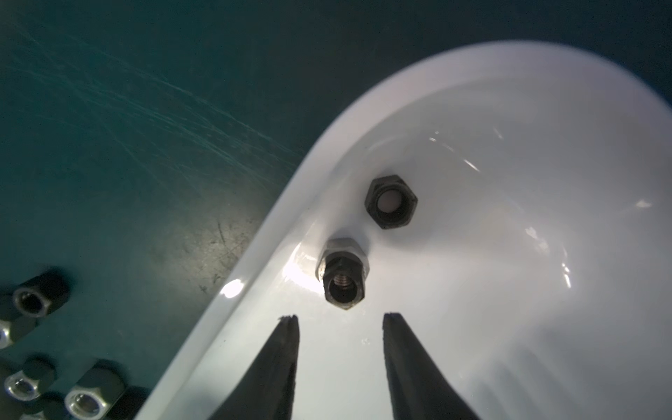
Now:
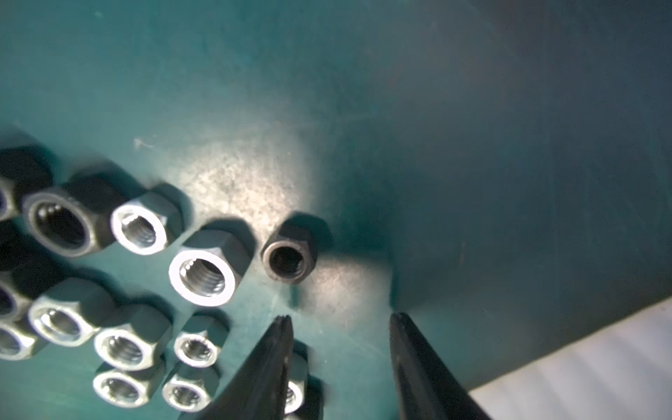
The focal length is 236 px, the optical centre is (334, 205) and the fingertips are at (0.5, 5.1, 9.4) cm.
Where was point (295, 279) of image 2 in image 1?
[41, 314]
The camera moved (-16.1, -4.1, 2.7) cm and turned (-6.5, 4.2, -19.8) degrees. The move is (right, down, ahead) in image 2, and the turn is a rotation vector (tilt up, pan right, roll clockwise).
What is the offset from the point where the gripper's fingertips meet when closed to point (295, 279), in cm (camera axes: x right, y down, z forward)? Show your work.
Match in image 1: (41, 314)
Lens distortion: small
Without the rotation = (41, 314) rotated by (6.5, -4.2, 19.8) degrees = (-17, 178)
Disparity in x = -17 − 295 = -312 px
Pixels from centre = -17 − 334 = -351 px
Depth = (focal length × move right − pixels from centre × move ahead) ÷ disparity = (236 × (-16.1) − (-351) × 2.7) ÷ (-312) = (-3799.6 − (-947.7)) ÷ (-312) = -2851.9 ÷ (-312) = 9.1 cm
Right of the camera ≈ -1.5 cm
Down from the camera ≈ 2.7 cm
Offset = (right, down, depth) − fingertips = (-1.5, 2.7, 9.1) − (0.5, 5.1, 9.4) = (-2.0, -2.4, -0.3) cm
Would the fingertips close on that exact spot? no
